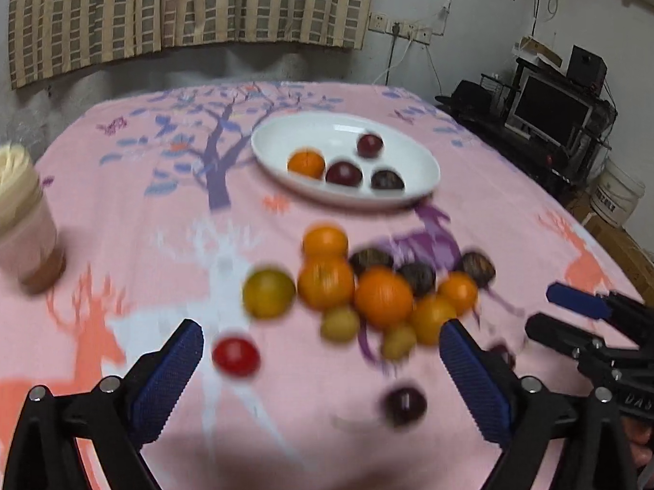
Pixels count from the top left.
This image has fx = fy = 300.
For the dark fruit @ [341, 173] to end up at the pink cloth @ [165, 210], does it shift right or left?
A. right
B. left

B.

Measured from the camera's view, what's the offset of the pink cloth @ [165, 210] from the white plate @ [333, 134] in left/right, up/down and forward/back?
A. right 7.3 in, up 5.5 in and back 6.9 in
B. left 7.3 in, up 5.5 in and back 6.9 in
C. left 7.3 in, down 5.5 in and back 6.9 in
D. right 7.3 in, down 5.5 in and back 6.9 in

C.

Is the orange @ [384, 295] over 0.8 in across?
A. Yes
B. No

A.

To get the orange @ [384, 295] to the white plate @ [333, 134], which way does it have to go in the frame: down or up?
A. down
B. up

B.

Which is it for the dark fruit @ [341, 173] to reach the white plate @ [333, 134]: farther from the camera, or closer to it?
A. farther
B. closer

A.

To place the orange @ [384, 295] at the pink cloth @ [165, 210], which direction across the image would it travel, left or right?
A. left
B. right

A.

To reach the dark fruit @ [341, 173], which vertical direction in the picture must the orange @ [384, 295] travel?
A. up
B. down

A.

